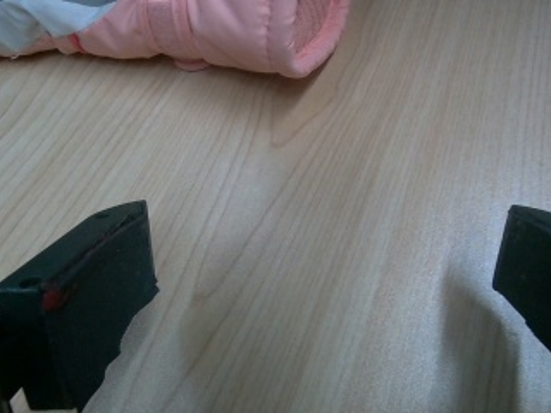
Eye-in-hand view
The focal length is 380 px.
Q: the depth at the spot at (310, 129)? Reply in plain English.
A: The spot at (310, 129) lies at roughly 136 mm from the camera.
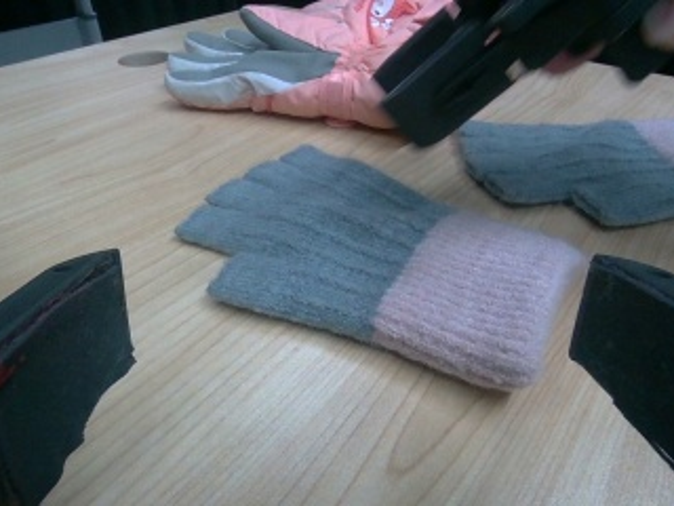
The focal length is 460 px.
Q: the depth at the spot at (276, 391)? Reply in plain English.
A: The spot at (276, 391) lies at roughly 147 mm from the camera.
